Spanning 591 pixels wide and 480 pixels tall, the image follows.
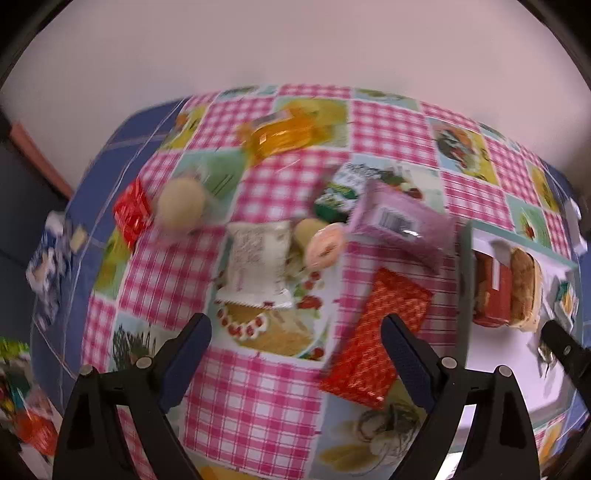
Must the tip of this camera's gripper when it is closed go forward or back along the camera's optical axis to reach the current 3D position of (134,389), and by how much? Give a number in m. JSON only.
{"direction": "back", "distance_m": 0.079}

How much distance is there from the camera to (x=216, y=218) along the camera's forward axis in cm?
24.6

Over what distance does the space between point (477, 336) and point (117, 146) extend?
2.347ft

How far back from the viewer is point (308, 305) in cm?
20.0

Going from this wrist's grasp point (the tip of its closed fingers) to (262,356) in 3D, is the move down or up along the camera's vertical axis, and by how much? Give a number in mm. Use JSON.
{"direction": "down", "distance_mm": 56}

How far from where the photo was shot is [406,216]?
0.181 m

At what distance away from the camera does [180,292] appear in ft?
0.707

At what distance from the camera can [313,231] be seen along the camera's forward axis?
196 mm

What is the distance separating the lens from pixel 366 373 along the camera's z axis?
160 mm

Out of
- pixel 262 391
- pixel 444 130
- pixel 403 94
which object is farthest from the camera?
pixel 403 94

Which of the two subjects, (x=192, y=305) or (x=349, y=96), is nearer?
(x=192, y=305)

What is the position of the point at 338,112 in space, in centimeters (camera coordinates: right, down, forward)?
(6.6, -21.2, 29.1)

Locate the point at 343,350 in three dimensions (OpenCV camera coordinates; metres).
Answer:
(0.041, 0.081, 0.173)

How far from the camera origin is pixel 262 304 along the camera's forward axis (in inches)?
7.62

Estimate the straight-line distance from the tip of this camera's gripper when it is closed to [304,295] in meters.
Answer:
0.074

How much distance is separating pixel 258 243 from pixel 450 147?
12.28 inches

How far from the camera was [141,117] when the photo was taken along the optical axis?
0.399 metres

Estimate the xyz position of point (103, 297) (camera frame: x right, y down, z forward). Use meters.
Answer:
(-0.256, 0.058, 0.220)

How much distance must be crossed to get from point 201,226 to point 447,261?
274mm

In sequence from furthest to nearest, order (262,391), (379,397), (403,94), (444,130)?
1. (403,94)
2. (444,130)
3. (262,391)
4. (379,397)

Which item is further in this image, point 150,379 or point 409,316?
point 409,316

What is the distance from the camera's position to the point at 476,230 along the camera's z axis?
19.1 cm

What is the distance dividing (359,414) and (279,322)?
0.373ft

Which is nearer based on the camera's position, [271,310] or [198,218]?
[271,310]

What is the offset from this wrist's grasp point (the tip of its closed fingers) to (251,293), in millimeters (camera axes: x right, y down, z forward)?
(-37, -1, 60)

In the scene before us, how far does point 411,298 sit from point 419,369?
0.127 m
